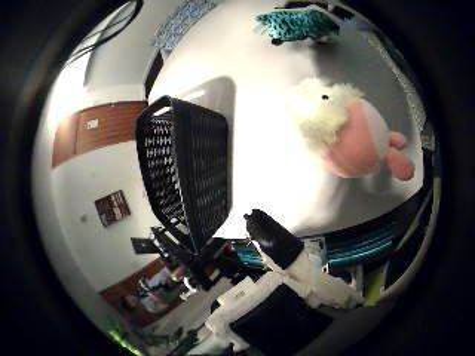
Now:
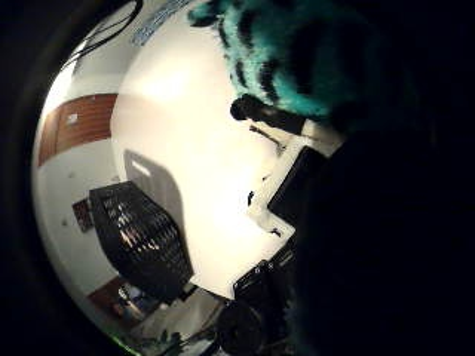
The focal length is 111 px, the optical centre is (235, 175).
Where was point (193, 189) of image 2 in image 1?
[245, 75]
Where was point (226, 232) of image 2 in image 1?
[270, 91]
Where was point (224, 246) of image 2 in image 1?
[271, 108]
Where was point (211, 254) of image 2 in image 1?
[258, 132]
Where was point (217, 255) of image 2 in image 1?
[264, 128]
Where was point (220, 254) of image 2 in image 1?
[267, 123]
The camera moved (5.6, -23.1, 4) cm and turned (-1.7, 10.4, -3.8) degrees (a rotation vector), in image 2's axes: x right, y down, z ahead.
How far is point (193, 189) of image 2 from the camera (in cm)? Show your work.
Same point in image 1: (245, 75)
Lens distortion: too large to triangulate
Depth ≈ 13.7 cm
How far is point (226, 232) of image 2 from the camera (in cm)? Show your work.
Same point in image 1: (270, 91)
Lens distortion: too large to triangulate
Depth ≈ 13.4 cm
